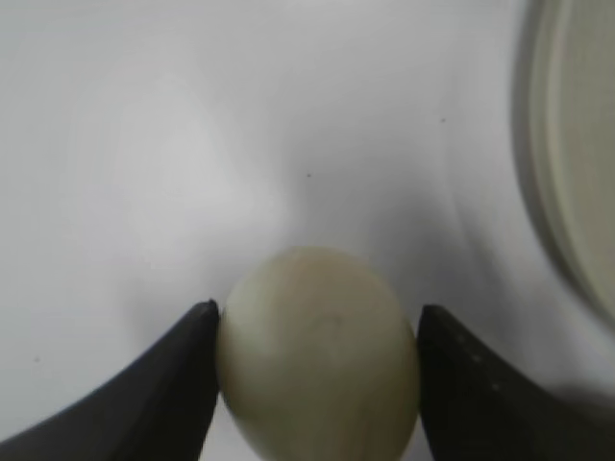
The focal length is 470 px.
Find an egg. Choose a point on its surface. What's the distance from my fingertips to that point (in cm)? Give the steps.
Where the fingertips would meet: at (316, 339), depth ≈ 12.0 cm
Egg: at (317, 359), depth ≈ 9.4 cm
Forward = object depth - fingertip depth = 9.4 - 12.0 = -2.6 cm
Right of the fingertips ≈ 0.0 cm
Down from the fingertips ≈ -0.3 cm
Straight-line distance = √(forward² + right² + down²) = √((-2.6)² + 0.0² + (-0.3)²) = 2.6 cm
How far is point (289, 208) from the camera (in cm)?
16.8
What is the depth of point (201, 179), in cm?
16.3
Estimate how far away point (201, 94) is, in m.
0.159
